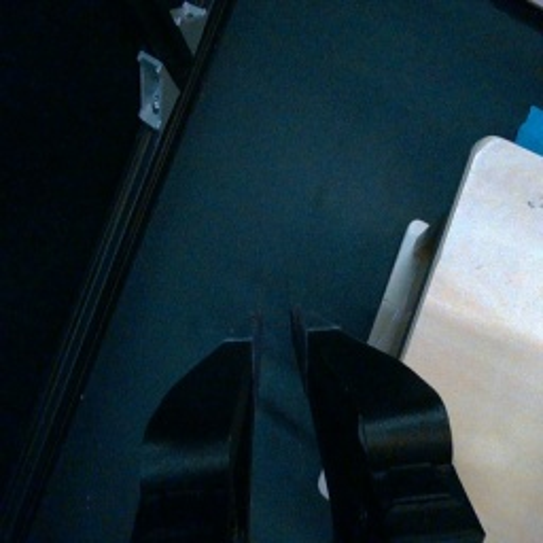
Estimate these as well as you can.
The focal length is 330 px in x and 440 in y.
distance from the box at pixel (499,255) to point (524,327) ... 2 centimeters.
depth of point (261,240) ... 26 centimeters.
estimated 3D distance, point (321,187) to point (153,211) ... 14 centimeters.
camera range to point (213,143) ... 27 centimeters.
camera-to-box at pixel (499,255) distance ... 12 centimeters.
